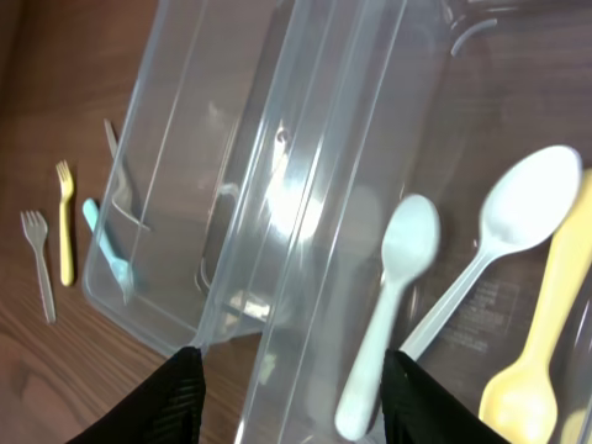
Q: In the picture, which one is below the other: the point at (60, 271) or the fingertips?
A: the fingertips
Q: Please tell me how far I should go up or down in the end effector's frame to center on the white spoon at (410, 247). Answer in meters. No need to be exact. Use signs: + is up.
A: -0.05
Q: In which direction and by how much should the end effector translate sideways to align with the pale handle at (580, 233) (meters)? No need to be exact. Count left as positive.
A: -0.14
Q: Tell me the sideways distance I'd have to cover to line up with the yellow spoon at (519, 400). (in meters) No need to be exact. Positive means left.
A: -0.11
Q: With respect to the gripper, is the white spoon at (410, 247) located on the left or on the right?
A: right
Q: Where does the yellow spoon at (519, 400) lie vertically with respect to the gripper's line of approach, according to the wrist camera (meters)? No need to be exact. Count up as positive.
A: -0.09
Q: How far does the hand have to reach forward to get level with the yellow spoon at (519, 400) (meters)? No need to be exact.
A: 0.07
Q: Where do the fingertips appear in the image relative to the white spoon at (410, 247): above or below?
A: below
